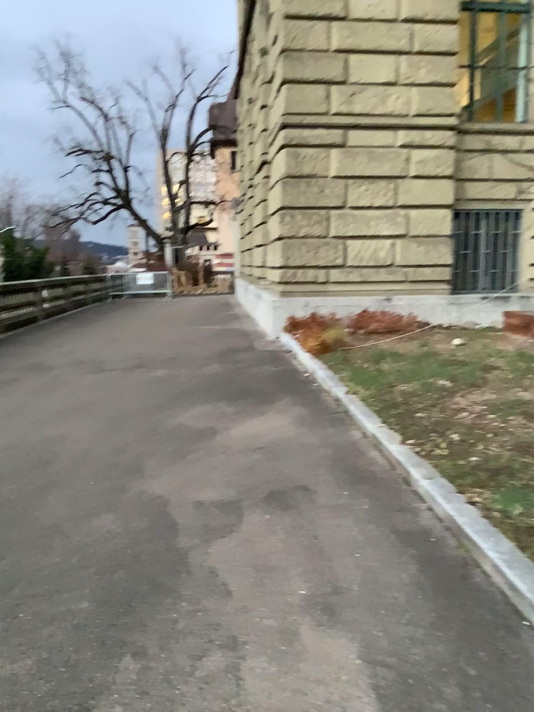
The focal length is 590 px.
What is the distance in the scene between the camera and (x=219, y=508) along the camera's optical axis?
3.34m

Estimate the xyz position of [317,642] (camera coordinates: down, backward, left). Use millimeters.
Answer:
(1108, -2215, -193)

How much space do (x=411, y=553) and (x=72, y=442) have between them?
2763mm

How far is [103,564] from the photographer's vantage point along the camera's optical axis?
276cm

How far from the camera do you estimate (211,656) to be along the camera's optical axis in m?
2.15

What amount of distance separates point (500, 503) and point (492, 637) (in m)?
0.99

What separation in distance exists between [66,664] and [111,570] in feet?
1.99

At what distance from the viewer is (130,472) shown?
12.8 feet

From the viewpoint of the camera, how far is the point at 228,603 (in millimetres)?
2453

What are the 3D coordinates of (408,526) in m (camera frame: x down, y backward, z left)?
(0.94, -3.12, -0.76)

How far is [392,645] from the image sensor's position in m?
2.19

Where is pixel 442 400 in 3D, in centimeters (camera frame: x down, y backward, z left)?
(44, -493, -148)

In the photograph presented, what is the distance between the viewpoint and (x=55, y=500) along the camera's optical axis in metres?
3.48

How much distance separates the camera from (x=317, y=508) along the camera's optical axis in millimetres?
3320

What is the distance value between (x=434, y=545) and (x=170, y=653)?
1417 millimetres

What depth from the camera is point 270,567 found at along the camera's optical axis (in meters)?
2.72
